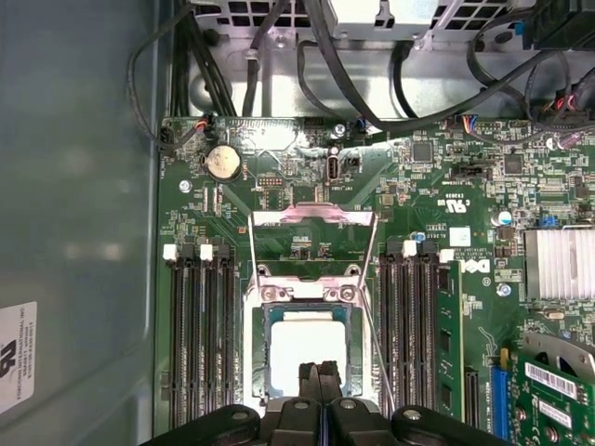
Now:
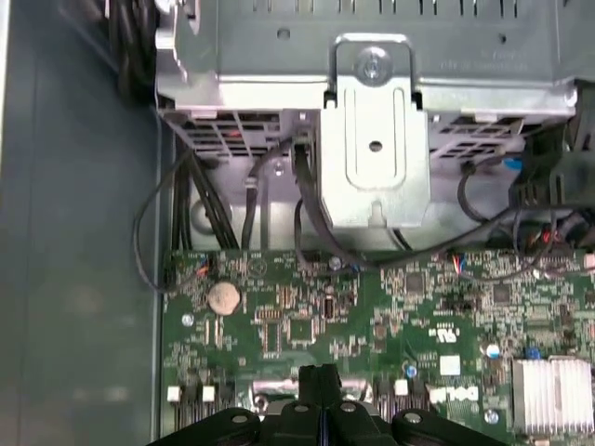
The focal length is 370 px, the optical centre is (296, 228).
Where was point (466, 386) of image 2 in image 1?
[477, 259]
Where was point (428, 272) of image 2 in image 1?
[436, 141]
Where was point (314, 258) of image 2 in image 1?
[318, 125]
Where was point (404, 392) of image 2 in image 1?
[413, 253]
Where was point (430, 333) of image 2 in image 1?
[439, 203]
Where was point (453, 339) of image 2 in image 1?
[463, 210]
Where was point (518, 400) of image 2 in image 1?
[531, 272]
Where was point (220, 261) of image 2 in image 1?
[220, 128]
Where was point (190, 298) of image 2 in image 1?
[188, 164]
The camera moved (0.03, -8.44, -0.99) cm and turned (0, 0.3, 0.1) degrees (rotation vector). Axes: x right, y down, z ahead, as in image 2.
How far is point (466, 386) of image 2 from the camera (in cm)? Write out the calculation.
In image 1: (477, 259)
Lens distortion: small
Corrected for the turn = (477, 259) rotated by (0, -0.3, -0.1) degrees = (475, 259)
Shift in y = 259 - 386 = -127 px
Pixels from centre = 259 - 228 = 31 px
Depth = (focal length × move down - pixels from centre × move ahead) / shift = (370 × (-8.44) - 31 × (-0.99)) / (-127) = (-3122.8 - (-30.69)) / (-127) = -3092.11 / (-127) = 24.3 cm
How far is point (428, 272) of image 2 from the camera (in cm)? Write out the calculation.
In image 1: (436, 141)
Lens distortion: small
Corrected for the turn = (436, 141) rotated by (0, -0.3, -0.1) degrees = (434, 141)
Shift in y = 141 - 272 = -131 px
Pixels from centre = 141 - 228 = -87 px
Depth = (focal length × move down - pixels from centre × move ahead) / shift = (370 × (-8.44) - (-87) × (-0.99)) / (-131) = (-3122.8 - 86.13) / (-131) = -3208.93 / (-131) = 24.5 cm
